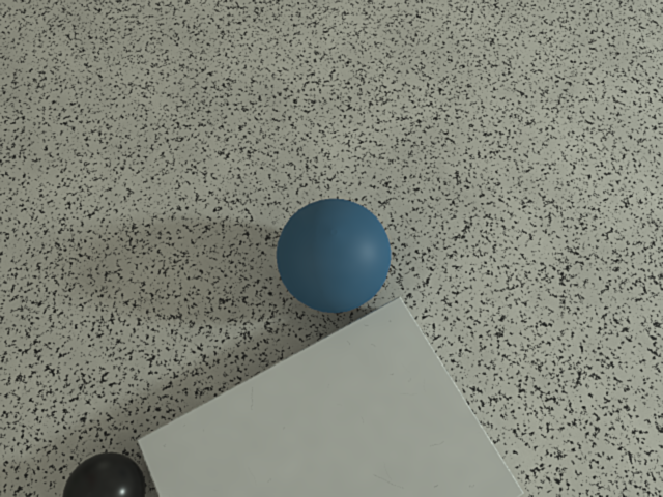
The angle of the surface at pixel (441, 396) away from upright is 90 degrees.
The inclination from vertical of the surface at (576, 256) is 90 degrees.
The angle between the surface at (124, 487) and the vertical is 42 degrees.
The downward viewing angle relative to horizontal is 67 degrees.
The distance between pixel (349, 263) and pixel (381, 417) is 0.08 m.
